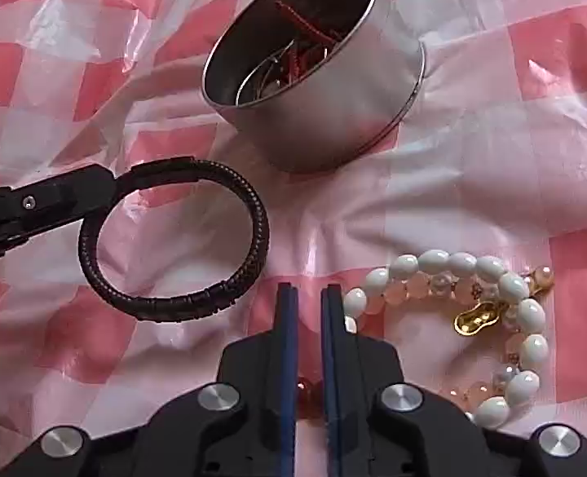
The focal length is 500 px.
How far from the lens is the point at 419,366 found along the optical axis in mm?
142

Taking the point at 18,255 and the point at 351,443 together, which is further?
the point at 18,255

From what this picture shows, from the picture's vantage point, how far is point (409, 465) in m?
0.072

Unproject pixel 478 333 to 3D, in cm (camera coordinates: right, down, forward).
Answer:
(5.3, 2.8, 13.6)

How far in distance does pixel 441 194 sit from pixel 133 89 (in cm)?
23.8

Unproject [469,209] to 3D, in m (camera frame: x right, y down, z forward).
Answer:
(0.059, -0.009, 0.161)

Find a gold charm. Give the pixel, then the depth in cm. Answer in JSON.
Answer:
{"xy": [479, 325], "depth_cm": 13.7}

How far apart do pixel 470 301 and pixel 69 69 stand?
0.373 metres

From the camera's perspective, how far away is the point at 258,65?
26.2 centimetres

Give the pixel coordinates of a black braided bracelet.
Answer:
(178, 244)

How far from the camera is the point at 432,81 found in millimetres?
207

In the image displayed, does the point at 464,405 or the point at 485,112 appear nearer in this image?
the point at 464,405

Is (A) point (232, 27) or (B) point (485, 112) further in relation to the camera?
(A) point (232, 27)

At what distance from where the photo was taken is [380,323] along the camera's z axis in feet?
0.521

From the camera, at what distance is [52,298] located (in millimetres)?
242

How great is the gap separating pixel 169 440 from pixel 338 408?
2.9cm

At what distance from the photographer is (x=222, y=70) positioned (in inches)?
9.83

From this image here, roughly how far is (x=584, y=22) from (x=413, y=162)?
0.096m

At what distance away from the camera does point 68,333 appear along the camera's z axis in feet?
0.714
